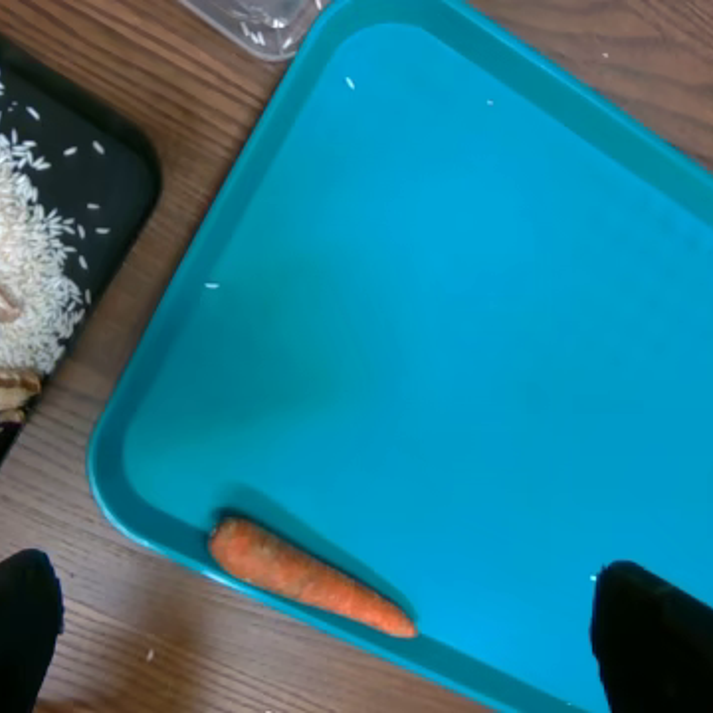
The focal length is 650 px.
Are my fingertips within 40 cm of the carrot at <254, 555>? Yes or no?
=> yes
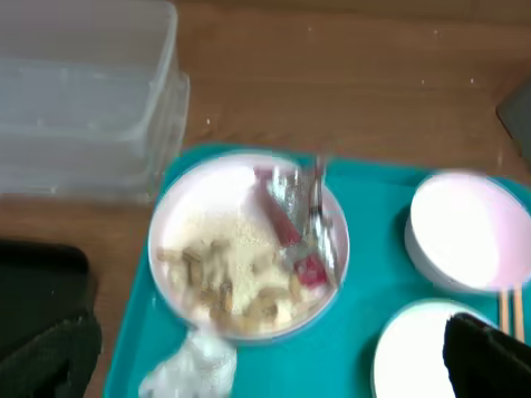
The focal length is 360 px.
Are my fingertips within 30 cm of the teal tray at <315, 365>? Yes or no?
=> yes
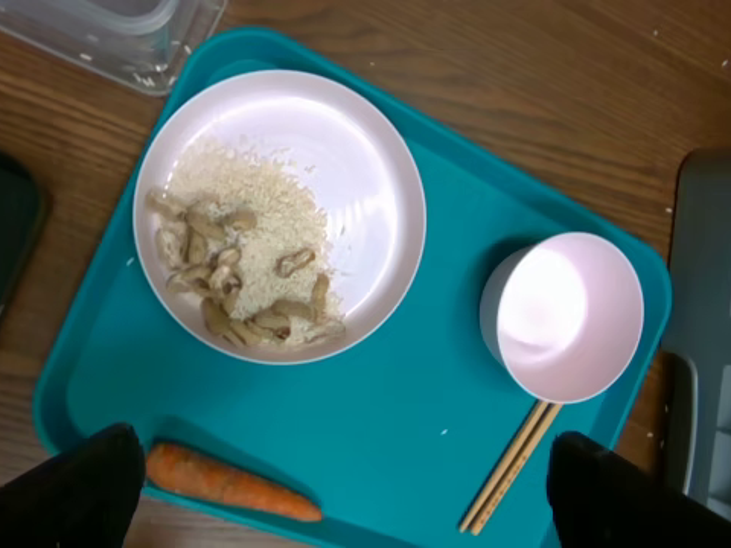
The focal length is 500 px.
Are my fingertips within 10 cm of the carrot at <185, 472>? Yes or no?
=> no
